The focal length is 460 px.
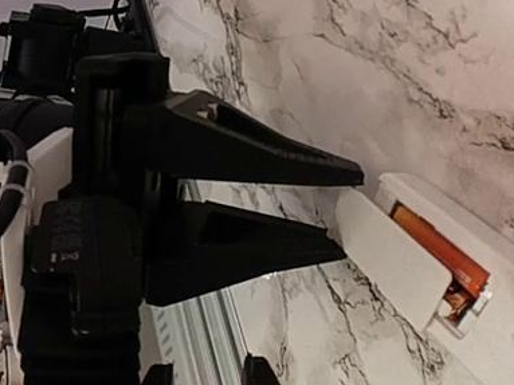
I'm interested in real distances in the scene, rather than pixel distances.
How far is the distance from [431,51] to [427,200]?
0.063 meters

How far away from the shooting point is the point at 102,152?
0.492 ft

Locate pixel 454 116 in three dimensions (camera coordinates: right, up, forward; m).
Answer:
(0.074, 0.027, 0.162)

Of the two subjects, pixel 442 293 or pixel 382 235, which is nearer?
pixel 442 293

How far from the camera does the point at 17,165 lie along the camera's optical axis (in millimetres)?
108

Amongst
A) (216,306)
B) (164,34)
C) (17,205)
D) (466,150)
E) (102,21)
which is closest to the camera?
(17,205)

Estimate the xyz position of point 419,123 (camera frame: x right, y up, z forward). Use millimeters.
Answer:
(65, 26, 175)

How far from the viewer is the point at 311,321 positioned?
221 mm

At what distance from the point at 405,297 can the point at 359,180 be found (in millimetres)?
48

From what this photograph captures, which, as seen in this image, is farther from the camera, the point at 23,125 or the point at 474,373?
the point at 23,125

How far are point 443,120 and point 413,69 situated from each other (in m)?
0.027

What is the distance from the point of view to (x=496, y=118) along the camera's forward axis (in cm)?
14.6

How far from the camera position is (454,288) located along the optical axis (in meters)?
0.136

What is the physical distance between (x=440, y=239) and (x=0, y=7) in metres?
0.662

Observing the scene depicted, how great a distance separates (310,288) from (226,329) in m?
0.088

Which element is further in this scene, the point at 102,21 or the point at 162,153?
the point at 102,21

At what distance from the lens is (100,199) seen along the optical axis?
11.3 cm

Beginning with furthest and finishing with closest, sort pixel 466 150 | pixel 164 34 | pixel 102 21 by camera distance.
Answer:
pixel 102 21
pixel 164 34
pixel 466 150

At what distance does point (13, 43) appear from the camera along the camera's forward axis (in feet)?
1.182

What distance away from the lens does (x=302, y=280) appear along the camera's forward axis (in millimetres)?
231

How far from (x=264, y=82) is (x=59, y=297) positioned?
21.2cm

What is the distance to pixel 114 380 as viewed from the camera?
0.082 m

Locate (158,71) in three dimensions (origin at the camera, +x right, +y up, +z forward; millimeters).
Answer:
(-36, 45, 166)
